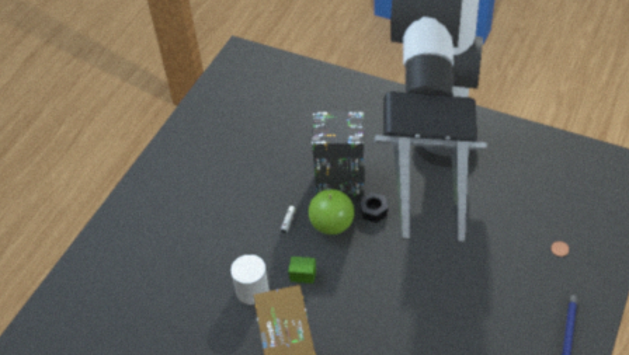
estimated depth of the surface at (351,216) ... 1.31 m
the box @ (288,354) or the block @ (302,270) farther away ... the block
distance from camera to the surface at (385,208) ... 1.33 m
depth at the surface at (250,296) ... 1.25 m
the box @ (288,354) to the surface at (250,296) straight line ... 0.22 m
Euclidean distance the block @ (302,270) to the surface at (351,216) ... 0.11 m
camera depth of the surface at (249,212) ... 1.37 m
